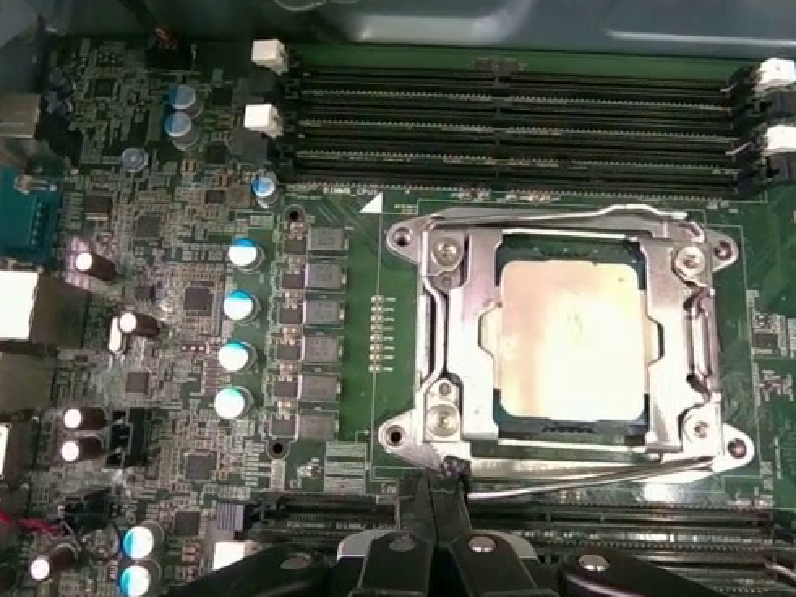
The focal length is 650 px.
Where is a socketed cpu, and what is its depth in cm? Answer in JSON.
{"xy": [571, 338], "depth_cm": 17.7}
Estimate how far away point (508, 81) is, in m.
0.197
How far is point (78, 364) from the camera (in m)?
0.183
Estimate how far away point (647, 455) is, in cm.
17.4
